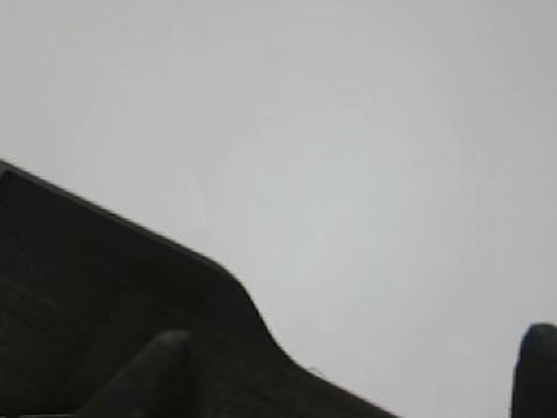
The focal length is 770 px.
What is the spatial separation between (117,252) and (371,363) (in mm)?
831

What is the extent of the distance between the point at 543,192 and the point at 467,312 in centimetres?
6.4

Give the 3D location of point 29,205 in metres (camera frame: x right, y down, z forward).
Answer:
(-0.349, -0.005, 1.153)

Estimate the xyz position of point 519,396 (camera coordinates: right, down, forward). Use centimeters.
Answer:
(3.5, 2.8, 11.1)

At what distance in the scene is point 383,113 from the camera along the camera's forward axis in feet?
1.165

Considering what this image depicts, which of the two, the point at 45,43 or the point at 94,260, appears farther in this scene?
the point at 94,260

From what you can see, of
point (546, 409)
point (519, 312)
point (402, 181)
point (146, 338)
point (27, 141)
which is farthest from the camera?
point (146, 338)

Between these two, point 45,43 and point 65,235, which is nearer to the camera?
point 45,43

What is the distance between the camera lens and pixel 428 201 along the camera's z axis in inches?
13.18

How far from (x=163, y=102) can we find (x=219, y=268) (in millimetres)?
86

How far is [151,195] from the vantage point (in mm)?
359

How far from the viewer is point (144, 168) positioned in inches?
14.37

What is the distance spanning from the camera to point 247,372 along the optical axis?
1.017 m

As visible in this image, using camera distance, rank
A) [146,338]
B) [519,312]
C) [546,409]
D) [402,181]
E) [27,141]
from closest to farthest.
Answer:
[546,409] → [519,312] → [402,181] → [27,141] → [146,338]

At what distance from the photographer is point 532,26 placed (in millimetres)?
359

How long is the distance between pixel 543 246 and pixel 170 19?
8.30 inches

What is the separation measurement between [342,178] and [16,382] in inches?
32.82

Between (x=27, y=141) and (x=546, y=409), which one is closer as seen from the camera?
(x=546, y=409)

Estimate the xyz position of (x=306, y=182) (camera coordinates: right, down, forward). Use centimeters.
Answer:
(1.2, -1.2, 34.8)

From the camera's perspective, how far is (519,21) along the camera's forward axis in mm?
361

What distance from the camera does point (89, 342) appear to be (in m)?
1.061

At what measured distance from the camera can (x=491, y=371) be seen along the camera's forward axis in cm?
30.3

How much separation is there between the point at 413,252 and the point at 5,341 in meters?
0.873
